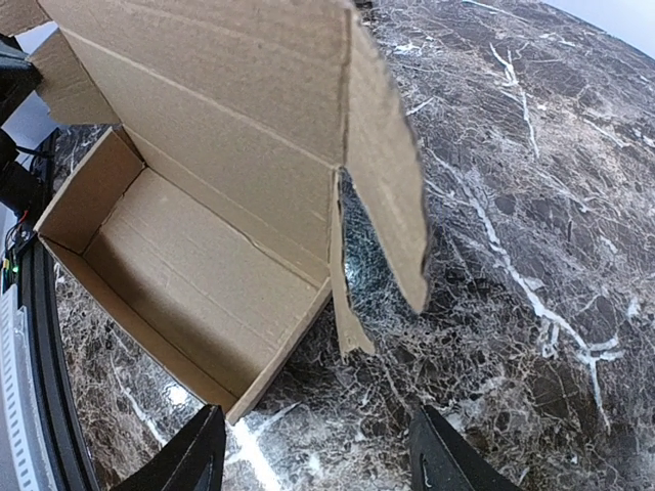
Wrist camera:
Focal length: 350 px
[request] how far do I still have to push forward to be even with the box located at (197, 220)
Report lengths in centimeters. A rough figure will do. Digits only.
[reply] 16
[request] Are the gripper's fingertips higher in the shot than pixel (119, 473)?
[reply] yep
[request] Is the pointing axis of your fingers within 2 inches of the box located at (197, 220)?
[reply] nope
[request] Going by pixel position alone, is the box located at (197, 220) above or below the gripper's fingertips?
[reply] above
